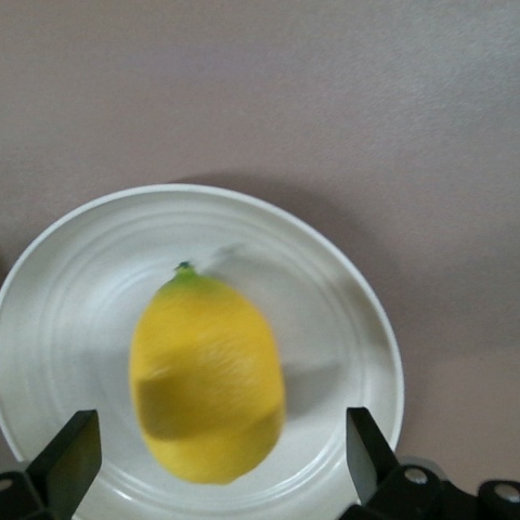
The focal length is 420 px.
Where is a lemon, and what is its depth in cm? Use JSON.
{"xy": [206, 373], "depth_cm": 15.5}
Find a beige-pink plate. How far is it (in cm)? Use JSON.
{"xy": [336, 314], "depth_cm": 20.1}
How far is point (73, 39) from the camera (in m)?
0.190
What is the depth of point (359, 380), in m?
0.205
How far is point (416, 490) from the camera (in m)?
0.098
